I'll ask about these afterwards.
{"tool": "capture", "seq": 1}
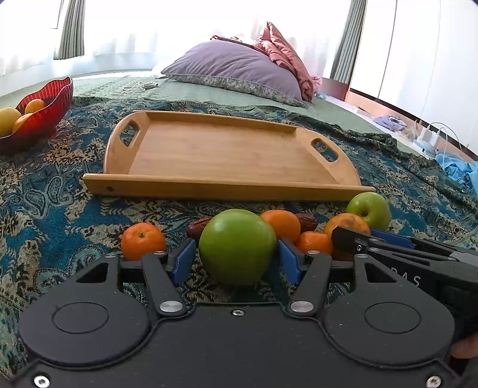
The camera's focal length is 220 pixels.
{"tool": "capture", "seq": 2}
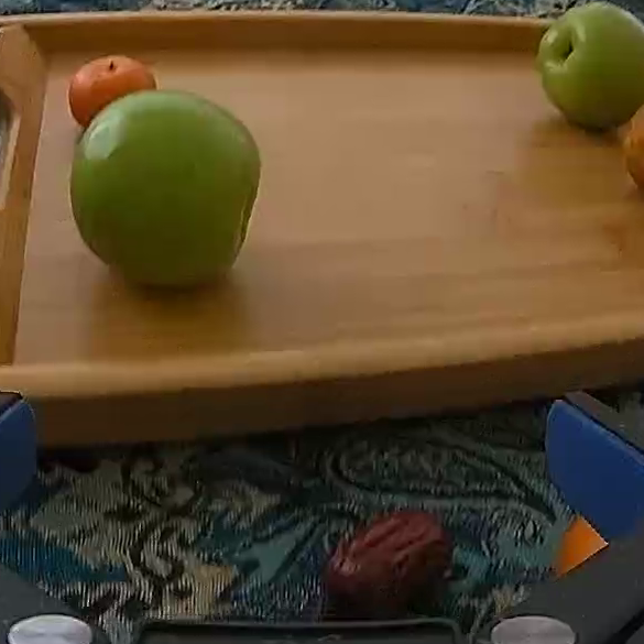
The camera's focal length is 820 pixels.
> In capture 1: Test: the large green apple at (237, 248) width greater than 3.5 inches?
No
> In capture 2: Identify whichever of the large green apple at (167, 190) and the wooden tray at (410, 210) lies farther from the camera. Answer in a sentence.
That's the wooden tray.
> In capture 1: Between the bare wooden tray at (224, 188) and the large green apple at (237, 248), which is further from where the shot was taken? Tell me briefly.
The bare wooden tray, I'd say.
